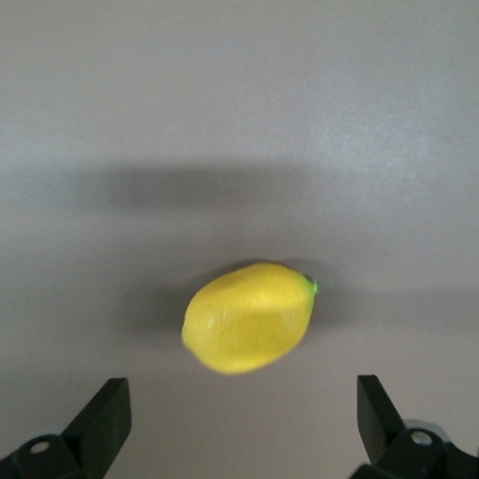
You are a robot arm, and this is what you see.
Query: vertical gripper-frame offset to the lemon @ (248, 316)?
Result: Up by 5 millimetres.
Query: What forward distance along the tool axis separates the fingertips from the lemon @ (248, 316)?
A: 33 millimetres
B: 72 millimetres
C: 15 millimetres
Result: B
